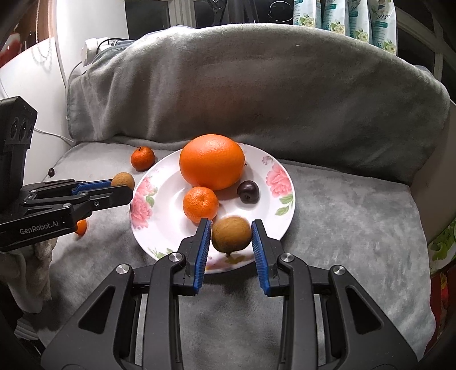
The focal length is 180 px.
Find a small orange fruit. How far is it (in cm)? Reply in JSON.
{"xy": [200, 203], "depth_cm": 16.7}
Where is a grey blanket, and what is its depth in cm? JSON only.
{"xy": [303, 94], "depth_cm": 18.3}
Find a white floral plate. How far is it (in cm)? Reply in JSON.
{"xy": [160, 224], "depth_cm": 17.4}
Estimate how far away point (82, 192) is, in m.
0.109
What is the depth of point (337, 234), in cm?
15.7
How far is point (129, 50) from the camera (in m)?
0.202
